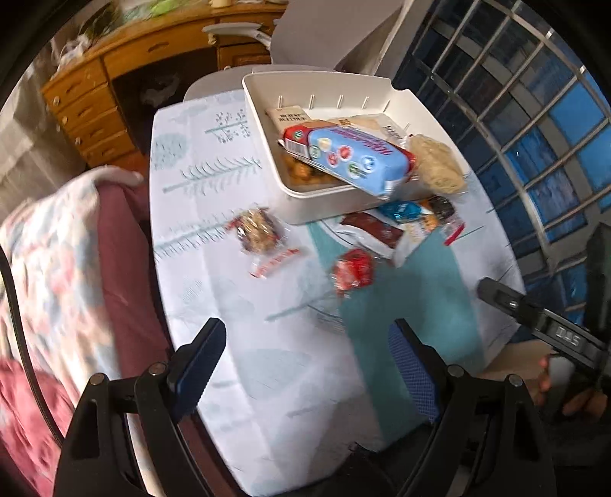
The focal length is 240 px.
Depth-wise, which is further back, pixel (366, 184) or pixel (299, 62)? Pixel (299, 62)
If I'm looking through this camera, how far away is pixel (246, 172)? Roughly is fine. About 32 centimetres
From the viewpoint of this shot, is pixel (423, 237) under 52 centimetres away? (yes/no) Yes
